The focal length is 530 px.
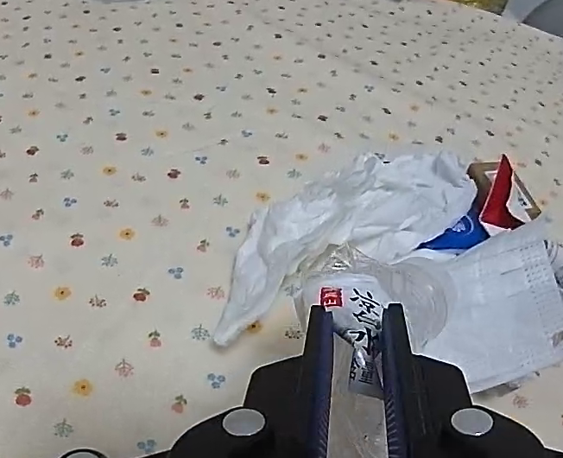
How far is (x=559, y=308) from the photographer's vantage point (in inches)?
7.62

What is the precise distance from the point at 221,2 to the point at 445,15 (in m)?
0.285

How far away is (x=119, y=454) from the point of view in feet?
0.599

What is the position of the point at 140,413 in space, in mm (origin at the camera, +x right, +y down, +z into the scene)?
(-57, 73, 196)

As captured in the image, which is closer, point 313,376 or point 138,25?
point 313,376

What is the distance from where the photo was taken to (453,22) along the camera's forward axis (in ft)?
1.930

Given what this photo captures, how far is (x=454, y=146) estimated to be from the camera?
37.7 cm

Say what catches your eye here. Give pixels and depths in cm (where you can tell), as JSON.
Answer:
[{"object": "table", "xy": [8, 170], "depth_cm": 27.5}, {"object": "crushed clear plastic bottle", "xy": [363, 369]}]

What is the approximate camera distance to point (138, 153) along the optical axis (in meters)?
0.307

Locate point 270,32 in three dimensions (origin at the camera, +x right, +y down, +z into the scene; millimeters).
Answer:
(-12, -176, 456)

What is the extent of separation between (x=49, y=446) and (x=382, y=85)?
1.170 feet

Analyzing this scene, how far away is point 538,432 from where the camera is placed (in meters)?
0.214

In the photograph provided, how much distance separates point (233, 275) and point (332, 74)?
23.2cm

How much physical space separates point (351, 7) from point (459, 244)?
383 mm

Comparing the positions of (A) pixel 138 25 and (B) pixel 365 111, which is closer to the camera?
(B) pixel 365 111

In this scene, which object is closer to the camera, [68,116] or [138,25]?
[68,116]

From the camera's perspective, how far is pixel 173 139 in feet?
1.057

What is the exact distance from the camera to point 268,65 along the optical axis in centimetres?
41.4
